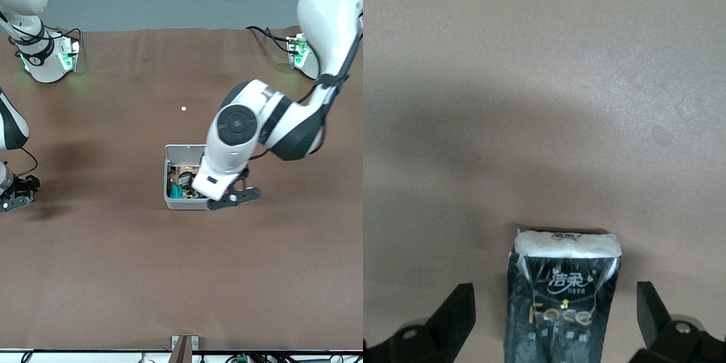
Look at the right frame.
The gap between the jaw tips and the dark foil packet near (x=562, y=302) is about 27 millimeters.
